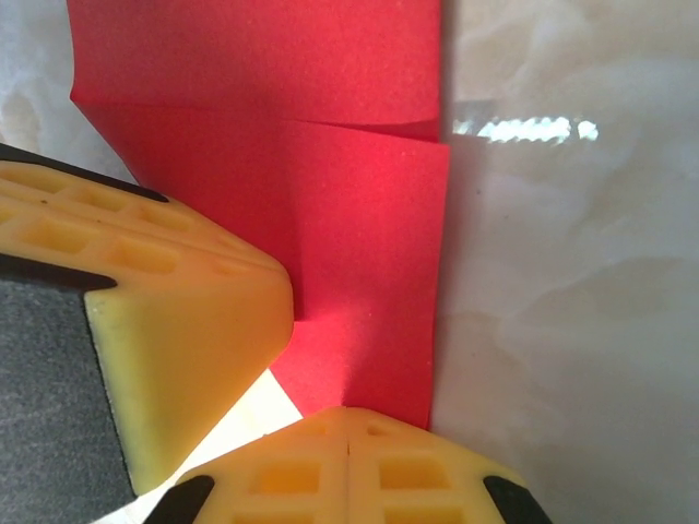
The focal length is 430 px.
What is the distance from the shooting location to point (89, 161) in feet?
0.385

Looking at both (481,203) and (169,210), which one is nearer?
(481,203)

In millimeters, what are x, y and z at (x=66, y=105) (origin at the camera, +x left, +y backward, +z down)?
(77, -115, -44)

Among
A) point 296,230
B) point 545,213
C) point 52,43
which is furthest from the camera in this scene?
point 52,43

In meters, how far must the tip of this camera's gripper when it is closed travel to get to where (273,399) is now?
0.023

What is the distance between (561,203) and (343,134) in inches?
1.35

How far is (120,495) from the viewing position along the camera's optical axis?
61 millimetres

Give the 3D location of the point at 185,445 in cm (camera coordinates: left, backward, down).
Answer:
(2.6, -6.8, 2.8)

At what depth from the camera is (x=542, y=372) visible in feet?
0.212

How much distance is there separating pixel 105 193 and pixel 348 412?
0.064m

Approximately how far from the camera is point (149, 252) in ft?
0.232

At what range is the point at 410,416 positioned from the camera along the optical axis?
8.1 centimetres

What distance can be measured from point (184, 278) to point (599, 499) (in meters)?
0.073

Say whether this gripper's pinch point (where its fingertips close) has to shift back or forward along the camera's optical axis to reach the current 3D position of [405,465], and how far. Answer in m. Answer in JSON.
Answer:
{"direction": "back", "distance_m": 0.023}

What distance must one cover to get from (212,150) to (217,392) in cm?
4.7

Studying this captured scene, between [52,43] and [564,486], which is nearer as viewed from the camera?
[564,486]

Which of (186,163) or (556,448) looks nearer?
(556,448)

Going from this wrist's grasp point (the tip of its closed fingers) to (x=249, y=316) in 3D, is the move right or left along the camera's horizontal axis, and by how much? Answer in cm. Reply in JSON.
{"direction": "left", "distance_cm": 1.8}

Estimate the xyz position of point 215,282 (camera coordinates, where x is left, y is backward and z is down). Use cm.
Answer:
(2.2, -6.9, 0.2)

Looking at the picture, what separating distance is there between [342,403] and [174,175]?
6.1 centimetres

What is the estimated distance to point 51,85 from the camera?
11.6 centimetres

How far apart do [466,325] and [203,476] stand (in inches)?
1.82

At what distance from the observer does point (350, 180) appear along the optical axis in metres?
0.071

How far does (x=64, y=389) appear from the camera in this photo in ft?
0.178

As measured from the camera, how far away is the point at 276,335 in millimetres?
84

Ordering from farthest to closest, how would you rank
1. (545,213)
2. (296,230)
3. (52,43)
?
(52,43), (296,230), (545,213)

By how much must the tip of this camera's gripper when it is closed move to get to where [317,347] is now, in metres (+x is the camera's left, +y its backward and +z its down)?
(0.007, 0.005, -0.019)
